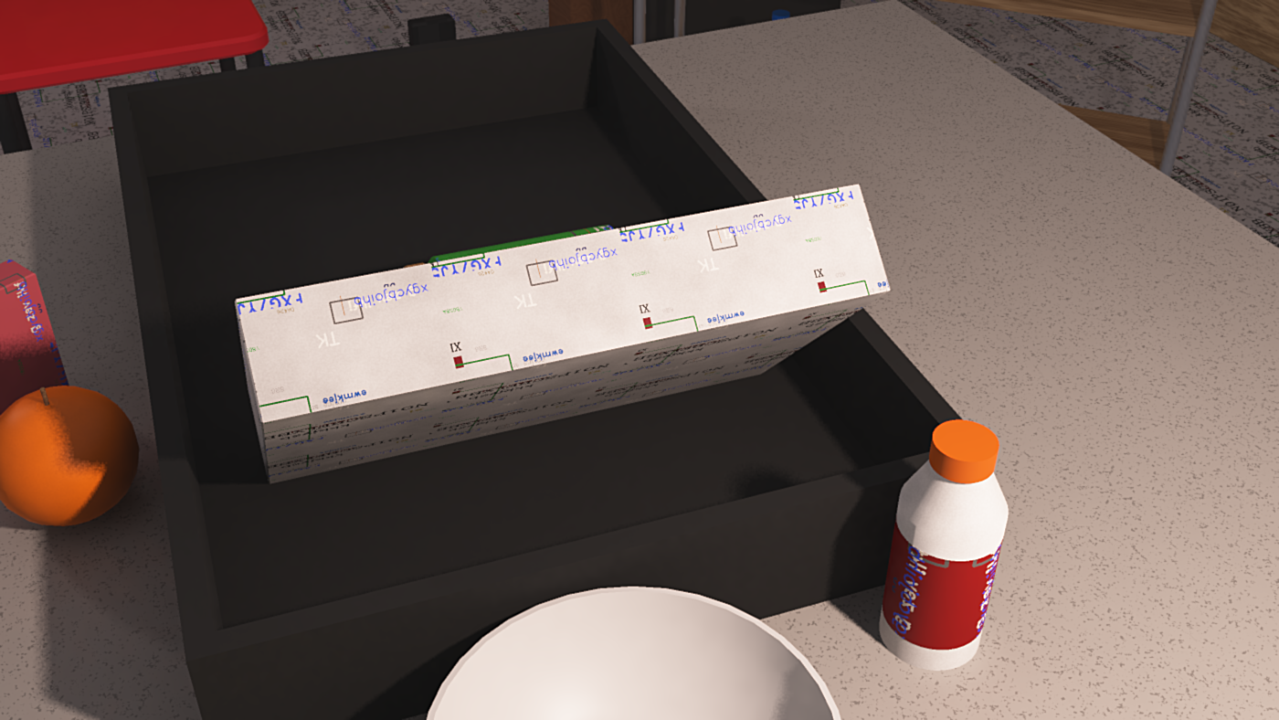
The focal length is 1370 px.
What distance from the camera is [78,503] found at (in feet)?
2.395

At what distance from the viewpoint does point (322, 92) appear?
108.7cm

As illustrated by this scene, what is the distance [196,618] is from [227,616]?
0.100m

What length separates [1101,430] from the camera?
835 millimetres

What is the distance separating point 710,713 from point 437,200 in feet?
1.750

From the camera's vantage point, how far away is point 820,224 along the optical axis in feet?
2.246

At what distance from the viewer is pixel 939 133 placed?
1151 mm

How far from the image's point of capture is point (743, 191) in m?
0.918

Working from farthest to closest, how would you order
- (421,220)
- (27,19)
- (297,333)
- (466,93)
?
(27,19), (466,93), (421,220), (297,333)

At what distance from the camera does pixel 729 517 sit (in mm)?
662

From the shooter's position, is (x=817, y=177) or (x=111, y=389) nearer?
(x=111, y=389)

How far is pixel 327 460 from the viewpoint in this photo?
0.754 meters

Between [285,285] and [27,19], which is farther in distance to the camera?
[27,19]

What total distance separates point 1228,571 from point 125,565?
0.594 metres

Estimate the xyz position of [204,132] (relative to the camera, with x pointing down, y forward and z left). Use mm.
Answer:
(-178, 1071, 340)

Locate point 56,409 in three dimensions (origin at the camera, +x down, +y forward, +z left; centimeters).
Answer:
(2.6, 73.0, 31.0)

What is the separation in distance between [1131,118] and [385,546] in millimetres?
1951
